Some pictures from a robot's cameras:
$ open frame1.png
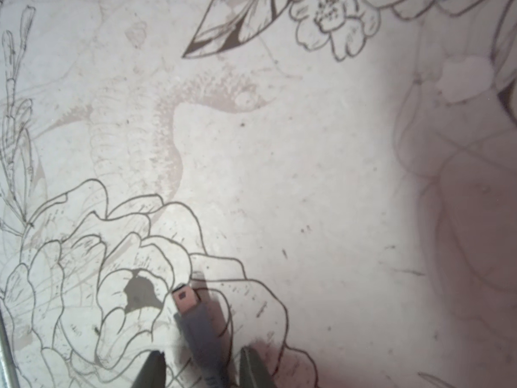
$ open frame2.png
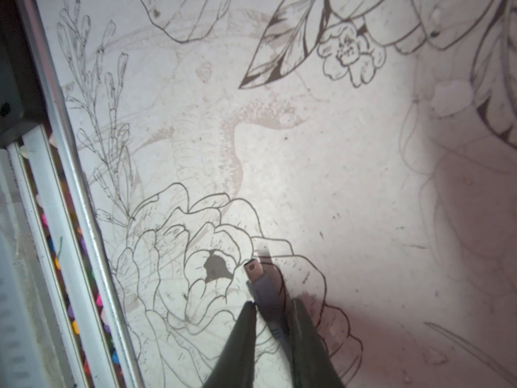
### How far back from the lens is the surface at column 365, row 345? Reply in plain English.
It's about 87 millimetres away.

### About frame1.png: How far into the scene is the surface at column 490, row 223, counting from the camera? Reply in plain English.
Roughly 88 millimetres from the viewpoint.

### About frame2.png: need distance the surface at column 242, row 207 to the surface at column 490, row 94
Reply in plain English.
96 millimetres

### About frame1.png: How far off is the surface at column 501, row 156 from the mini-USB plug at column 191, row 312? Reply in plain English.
95 millimetres or so.

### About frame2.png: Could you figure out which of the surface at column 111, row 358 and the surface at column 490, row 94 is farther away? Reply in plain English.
The surface at column 111, row 358, by depth.

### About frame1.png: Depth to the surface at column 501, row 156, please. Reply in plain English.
It's 88 millimetres away.

